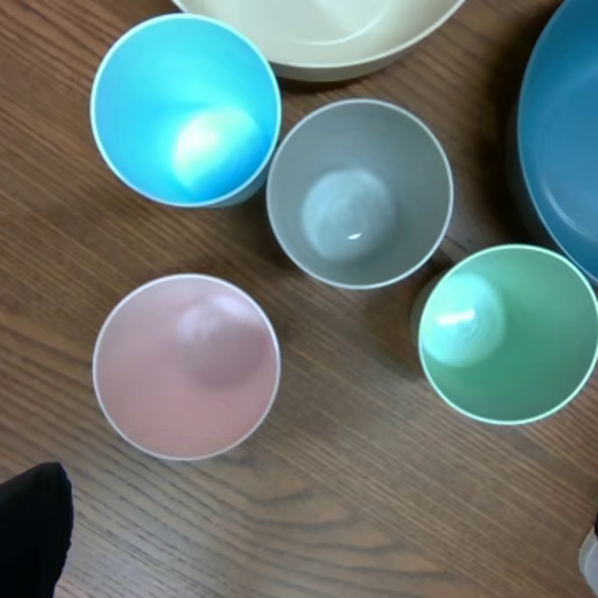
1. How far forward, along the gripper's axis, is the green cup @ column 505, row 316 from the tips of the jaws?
Roughly 7.9 inches ahead of the tips.
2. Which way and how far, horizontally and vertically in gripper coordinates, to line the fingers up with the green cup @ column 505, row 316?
Move 3.7 inches right and 2.7 inches down.
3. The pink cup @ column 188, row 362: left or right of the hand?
The pink cup @ column 188, row 362? left.
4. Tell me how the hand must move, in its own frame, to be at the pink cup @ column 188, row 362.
Move 3.3 inches left, 3.4 inches down and 7.0 inches forward.
